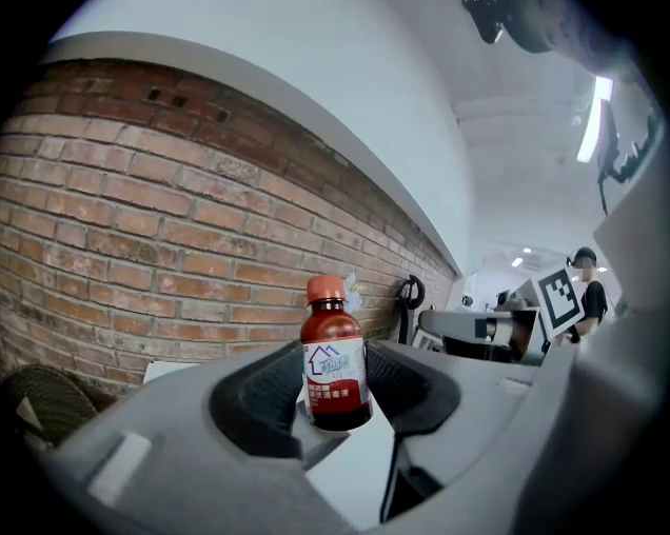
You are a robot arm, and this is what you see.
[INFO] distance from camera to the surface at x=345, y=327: 95 mm
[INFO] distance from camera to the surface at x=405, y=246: 867 mm
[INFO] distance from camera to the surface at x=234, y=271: 355 mm
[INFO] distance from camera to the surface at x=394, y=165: 444 mm
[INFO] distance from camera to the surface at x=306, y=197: 436 mm
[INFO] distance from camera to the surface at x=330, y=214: 501 mm
